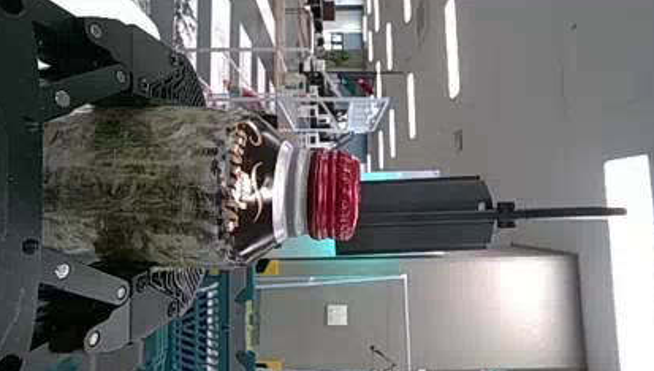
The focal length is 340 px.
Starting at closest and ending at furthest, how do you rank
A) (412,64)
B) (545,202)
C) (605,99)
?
1. (605,99)
2. (545,202)
3. (412,64)

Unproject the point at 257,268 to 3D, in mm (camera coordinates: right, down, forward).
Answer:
(-460, 552, 2277)

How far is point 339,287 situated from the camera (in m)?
2.24

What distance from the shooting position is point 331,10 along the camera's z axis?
7761 millimetres

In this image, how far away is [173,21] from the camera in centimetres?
260.7

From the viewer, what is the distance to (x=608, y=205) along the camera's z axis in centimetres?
187.2

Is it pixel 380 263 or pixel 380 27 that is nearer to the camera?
pixel 380 263

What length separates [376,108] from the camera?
184.9cm

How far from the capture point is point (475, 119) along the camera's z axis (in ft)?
12.36

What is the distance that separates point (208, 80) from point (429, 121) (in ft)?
11.46

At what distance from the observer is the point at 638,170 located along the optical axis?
1.70 meters

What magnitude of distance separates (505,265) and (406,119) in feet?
15.84

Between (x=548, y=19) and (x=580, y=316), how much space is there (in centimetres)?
209.4

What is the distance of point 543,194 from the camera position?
2.56m

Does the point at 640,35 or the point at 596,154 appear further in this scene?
the point at 596,154

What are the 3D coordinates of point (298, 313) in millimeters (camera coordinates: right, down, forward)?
(-185, 833, 2238)

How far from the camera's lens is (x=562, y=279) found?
7.144 feet

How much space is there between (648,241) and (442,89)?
144.04 inches

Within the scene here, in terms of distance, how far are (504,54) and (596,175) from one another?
1.63 m

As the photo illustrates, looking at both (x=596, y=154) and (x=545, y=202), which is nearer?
(x=596, y=154)

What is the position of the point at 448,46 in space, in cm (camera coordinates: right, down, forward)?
(162.9, -185.0, 453.5)

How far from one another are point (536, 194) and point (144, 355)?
297.1 centimetres

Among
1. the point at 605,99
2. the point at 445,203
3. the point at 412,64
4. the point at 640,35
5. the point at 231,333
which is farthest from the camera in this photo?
the point at 412,64
